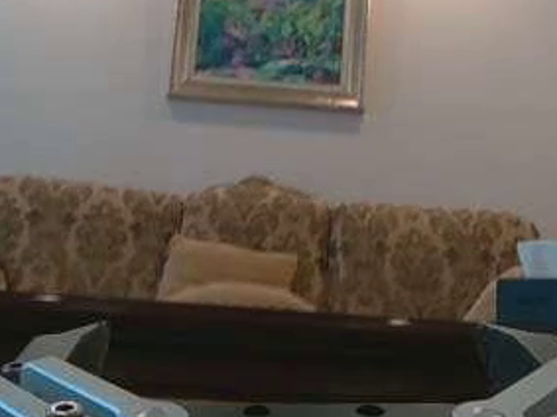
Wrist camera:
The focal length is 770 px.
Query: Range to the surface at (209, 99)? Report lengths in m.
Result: 3.11 metres
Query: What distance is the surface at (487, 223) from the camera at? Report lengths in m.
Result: 2.79 metres
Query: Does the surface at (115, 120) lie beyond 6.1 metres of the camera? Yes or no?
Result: no
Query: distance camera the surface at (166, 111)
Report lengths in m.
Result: 3.09 metres
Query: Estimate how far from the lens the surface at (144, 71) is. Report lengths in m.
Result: 3.11 metres
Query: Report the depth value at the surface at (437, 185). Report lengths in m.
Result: 3.11 metres
